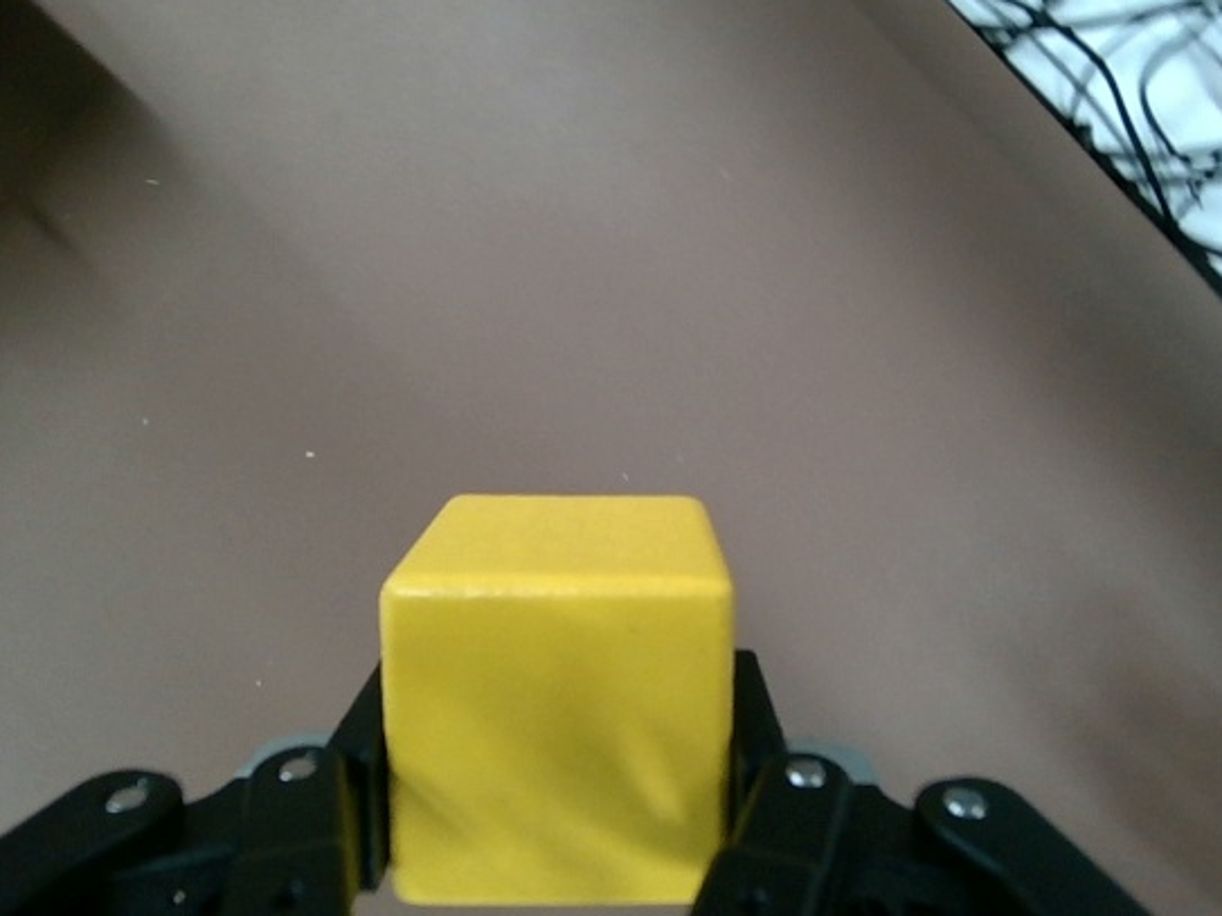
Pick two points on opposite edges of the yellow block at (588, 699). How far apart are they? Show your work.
Physical size ≈ 4.9 cm
Edge pixels: (385, 699), (730, 699)
Apparent size = 730 - 385 = 345 px
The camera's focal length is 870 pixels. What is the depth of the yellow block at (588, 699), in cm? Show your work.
Distance from the camera = focal length × physical size / apparent size = 870 × 4.9 / 345 = 12.4 cm
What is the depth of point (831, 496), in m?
0.523
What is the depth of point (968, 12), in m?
0.504
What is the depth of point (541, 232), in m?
0.516
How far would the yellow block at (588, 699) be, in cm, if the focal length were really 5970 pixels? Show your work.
Distance from the camera = focal length × physical size / apparent size = 5970 × 4.9 / 345 = 84.8 cm
